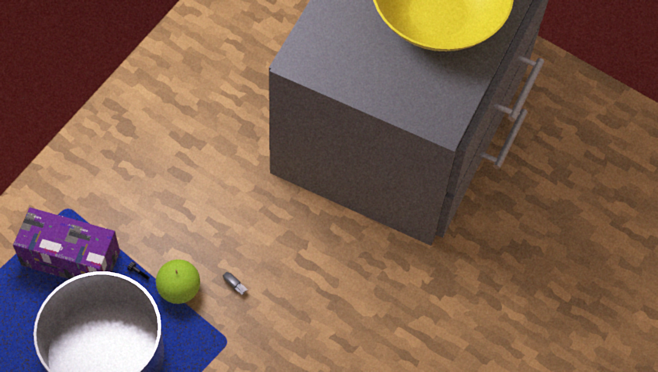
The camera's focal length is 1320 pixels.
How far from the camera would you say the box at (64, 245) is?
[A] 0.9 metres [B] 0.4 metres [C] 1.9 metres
C
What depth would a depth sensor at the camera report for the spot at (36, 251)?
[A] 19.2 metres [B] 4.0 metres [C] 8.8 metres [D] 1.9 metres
D
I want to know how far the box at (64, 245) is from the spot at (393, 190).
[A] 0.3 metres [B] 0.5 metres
B
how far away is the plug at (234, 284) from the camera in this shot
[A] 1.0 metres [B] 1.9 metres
B
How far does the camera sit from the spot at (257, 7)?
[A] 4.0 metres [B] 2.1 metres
B
